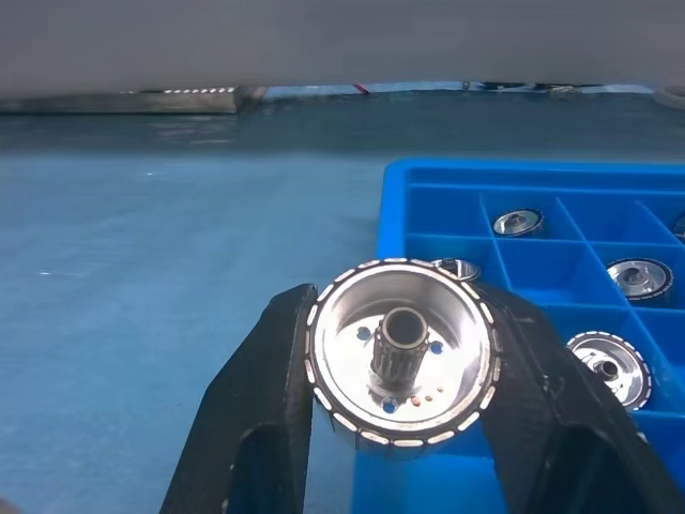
Of point (365, 329) and point (445, 224), which lies nearer to the camera? Answer: Point (365, 329).
Depth estimate for the metal roller near (400, 364), please. (Unit: cm) A rough figure will do. Answer: Approximately 8 cm.
Distance of point (217, 390) from the lens in cm? A rough figure will do. Answer: I'd estimate 7 cm.
Of point (443, 205) and point (396, 224), which is a longer way from the camera? Answer: That's point (443, 205).
